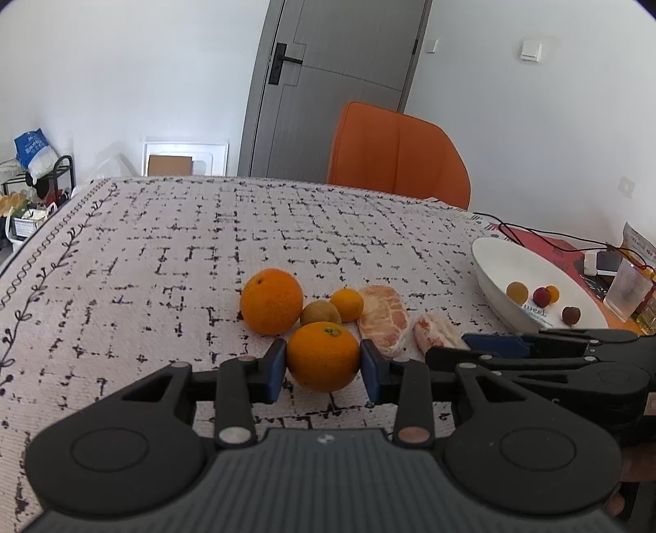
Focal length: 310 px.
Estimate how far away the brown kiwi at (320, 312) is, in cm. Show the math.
Actual size: about 2.3 cm
Opposite edges: (302, 313), (338, 312)
Size in the image = sqrt((338 - 302)^2 + (313 - 312)^2) = 36 px
Depth = focal length * actual size / size in the image = 310 * 2.3 / 36 = 19.8 cm
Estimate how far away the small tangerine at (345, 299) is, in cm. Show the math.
Actual size: about 2.5 cm
Opposite edges: (339, 289), (358, 319)
Size in the image = sqrt((358 - 339)^2 + (319 - 289)^2) = 36 px
Depth = focal length * actual size / size in the image = 310 * 2.5 / 36 = 21.5 cm
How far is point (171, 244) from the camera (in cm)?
25.0
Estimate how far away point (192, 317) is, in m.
0.19
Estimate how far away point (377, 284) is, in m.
0.25
